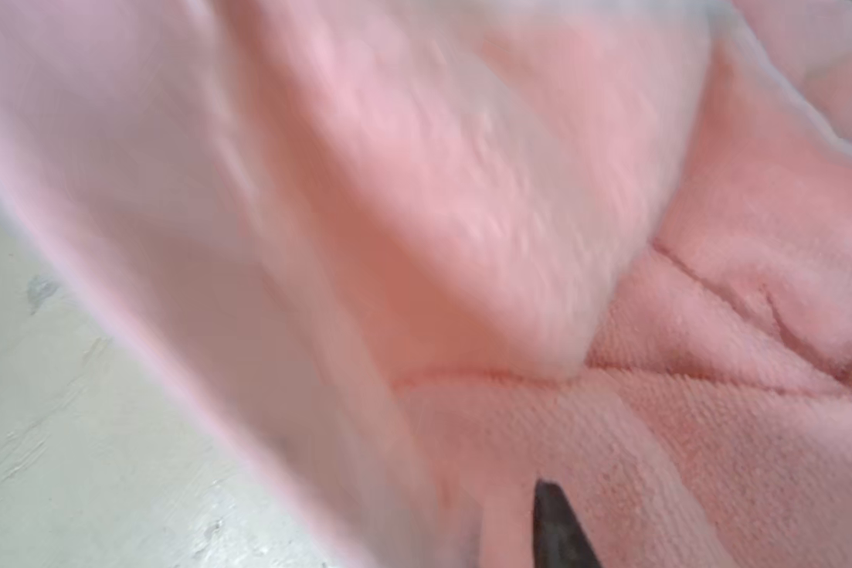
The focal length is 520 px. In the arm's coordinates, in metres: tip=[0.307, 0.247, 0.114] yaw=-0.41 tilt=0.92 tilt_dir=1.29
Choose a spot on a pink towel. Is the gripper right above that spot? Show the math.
Pink towel: pixel (745, 249)
Where the gripper would land: (518, 506)
Offset right in the image ≈ 0.078 m
Offset up in the image ≈ 0.067 m
Image right, in the arm's axes = (cos(yaw), sin(yaw)) = (cos(-0.41), sin(-0.41)) = (0.917, -0.399)
Image up, in the arm's axes = (-sin(yaw), cos(yaw)) = (0.399, 0.917)
Move = offset right × image right + offset up × image up = 0.078 × (0.917, -0.399) + 0.067 × (0.399, 0.917) = (0.098, 0.030) m
Target = tip + move = (0.307, 0.247) + (0.098, 0.030) = (0.405, 0.277) m
Length of the move = √(0.098² + 0.030²) = 0.102 m
Lined up (within 0.02 m)? 0.102 ≥ 0.02, so no
